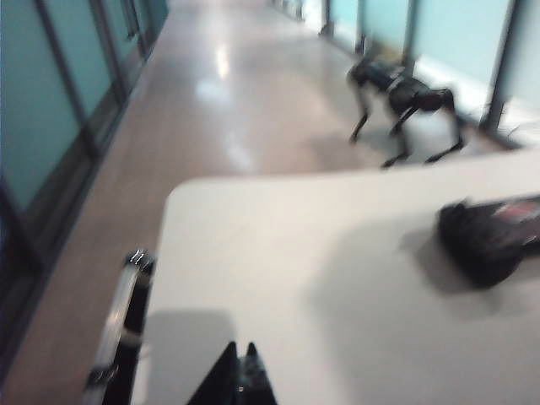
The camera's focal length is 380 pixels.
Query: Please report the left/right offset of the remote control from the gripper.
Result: 9.1 inches right
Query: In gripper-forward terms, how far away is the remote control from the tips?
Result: 10.8 inches
